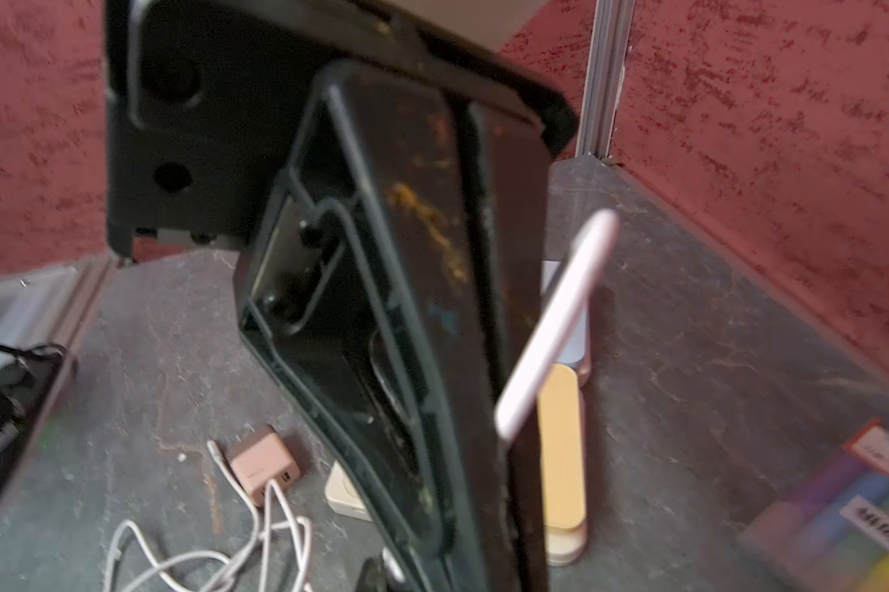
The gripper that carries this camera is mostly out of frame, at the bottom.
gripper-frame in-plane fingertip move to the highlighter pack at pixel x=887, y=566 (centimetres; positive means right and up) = +27.6, -12.6
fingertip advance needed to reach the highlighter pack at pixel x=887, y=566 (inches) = 4.1
